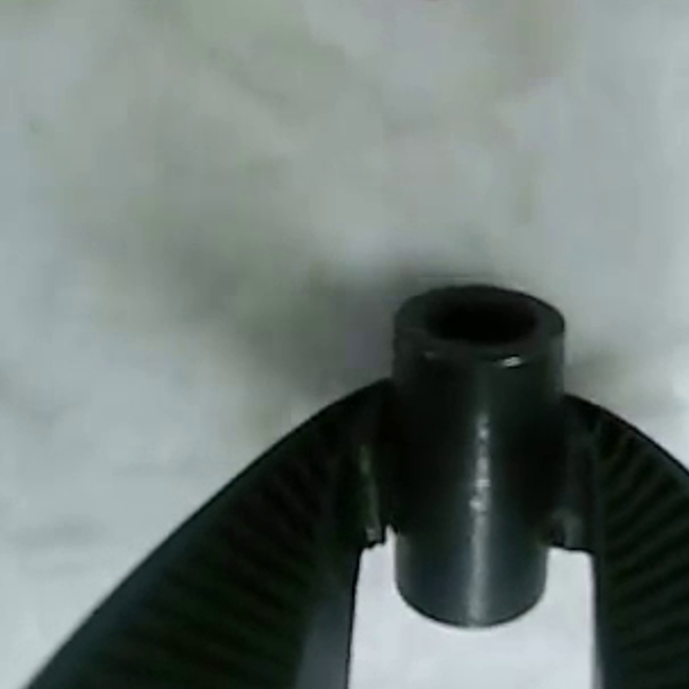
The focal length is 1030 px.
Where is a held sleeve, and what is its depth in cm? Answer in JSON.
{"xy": [480, 535], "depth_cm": 11.3}
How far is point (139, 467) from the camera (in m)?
0.12
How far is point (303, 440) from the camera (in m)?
0.12
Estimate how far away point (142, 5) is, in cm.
10.6
